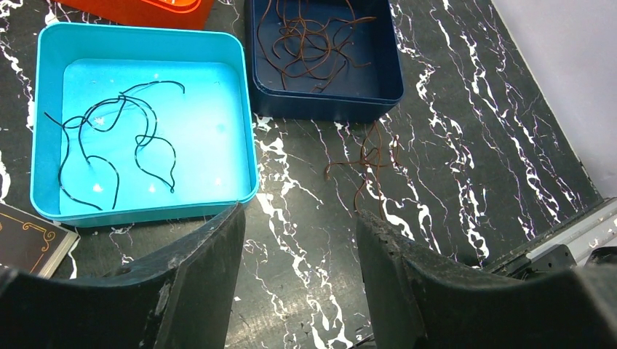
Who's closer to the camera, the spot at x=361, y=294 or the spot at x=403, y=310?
The spot at x=403, y=310
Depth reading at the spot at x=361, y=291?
0.361 metres
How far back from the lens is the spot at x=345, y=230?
0.375 metres
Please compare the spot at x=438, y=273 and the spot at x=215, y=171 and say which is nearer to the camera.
The spot at x=438, y=273
